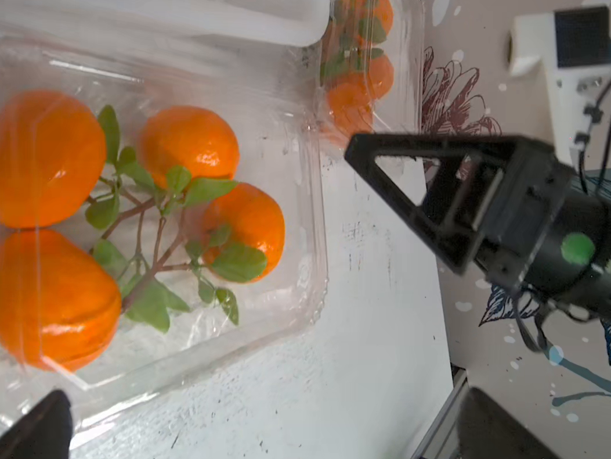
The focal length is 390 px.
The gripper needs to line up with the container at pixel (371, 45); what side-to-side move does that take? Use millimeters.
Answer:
Best guess: 113 millimeters to the right.
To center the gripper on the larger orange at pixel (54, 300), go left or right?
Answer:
That's left.
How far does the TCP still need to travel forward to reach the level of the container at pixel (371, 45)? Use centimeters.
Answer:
36.0 centimeters more.
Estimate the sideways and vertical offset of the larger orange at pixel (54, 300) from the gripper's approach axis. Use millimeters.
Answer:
The gripper should go 85 millimeters to the left and 23 millimeters down.
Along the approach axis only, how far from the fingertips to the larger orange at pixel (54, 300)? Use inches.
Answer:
Roughly 2.4 inches.
